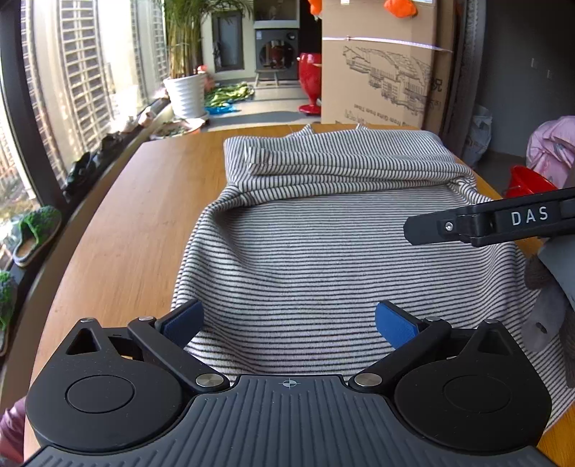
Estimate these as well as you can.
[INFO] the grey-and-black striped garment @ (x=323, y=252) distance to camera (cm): 20.8
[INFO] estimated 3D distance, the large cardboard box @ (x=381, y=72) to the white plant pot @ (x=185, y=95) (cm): 149.9
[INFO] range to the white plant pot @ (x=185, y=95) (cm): 165.0
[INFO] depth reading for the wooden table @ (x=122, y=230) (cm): 23.8
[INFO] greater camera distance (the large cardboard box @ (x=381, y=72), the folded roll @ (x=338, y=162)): large cardboard box
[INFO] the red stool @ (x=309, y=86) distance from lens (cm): 191.0
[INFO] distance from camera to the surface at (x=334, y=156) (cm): 26.6
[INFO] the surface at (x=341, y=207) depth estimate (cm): 24.9
